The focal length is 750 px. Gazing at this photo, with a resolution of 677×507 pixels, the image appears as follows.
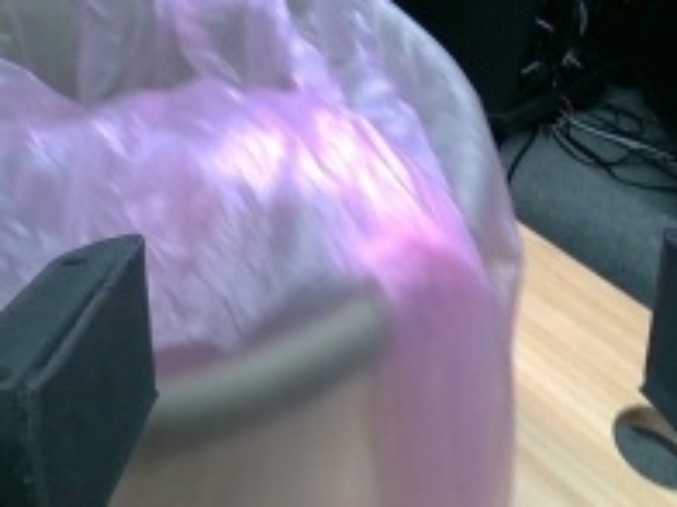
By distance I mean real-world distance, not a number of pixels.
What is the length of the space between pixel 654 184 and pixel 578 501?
1.577 metres

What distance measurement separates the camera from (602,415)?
0.377 meters

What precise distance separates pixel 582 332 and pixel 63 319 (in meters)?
0.382

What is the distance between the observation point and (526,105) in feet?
5.674

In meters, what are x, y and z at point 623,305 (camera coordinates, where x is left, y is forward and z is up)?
(-0.168, 0.443, -0.030)

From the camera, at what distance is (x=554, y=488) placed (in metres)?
0.342

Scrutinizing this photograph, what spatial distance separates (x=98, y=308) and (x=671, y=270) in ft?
0.228

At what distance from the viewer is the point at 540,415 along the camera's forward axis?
371 mm

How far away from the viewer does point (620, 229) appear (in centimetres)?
160.2

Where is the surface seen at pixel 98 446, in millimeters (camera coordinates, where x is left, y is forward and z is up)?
(25, 81, -20)

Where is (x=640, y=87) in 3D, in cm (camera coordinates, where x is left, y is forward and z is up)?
(-76.1, 186.9, 41.8)

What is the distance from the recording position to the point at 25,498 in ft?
0.220

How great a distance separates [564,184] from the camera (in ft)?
5.596

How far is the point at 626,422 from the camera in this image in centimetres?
38.5

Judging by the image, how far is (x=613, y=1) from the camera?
184.1 centimetres
